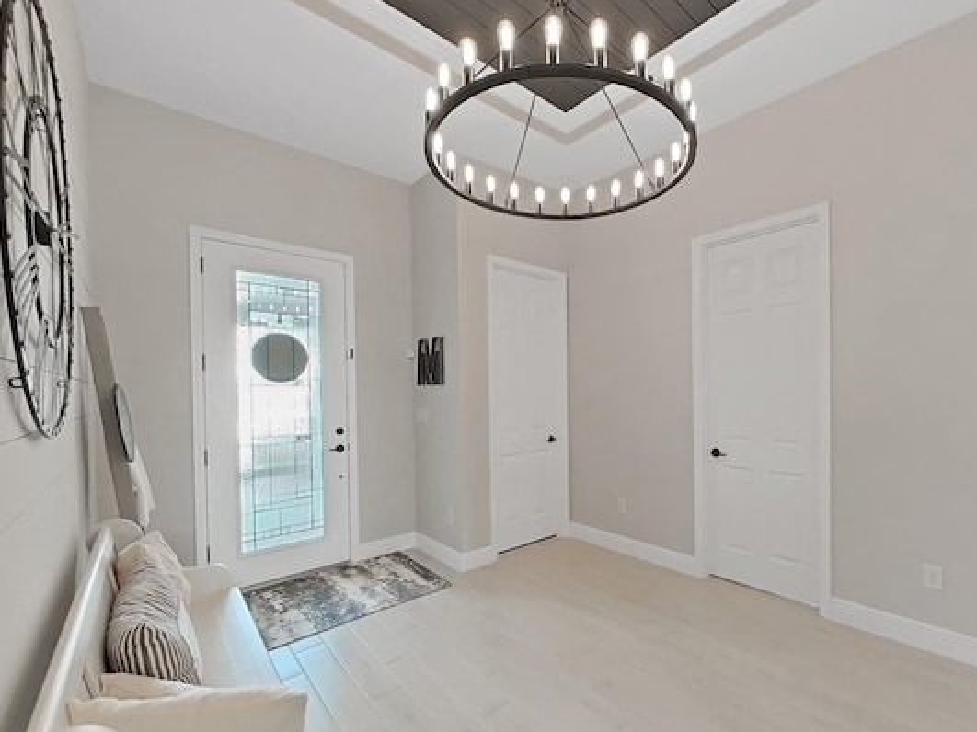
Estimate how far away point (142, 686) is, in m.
1.089
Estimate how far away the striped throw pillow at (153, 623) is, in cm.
126.1
